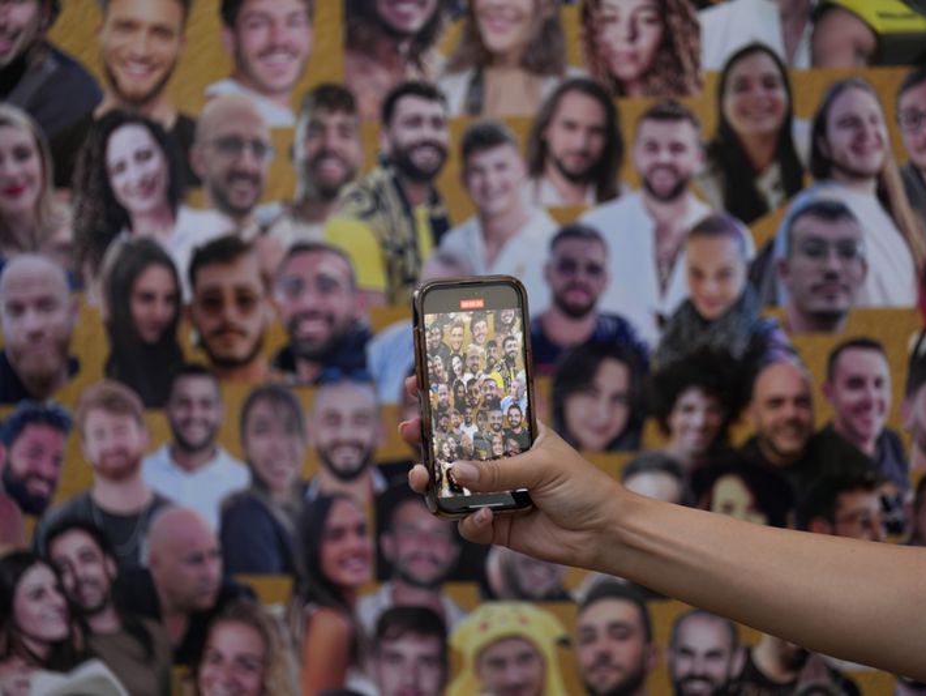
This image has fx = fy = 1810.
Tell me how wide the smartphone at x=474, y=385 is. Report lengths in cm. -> 7.3 cm
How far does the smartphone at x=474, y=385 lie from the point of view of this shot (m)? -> 1.178 m
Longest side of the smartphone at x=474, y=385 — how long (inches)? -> 6.0 in
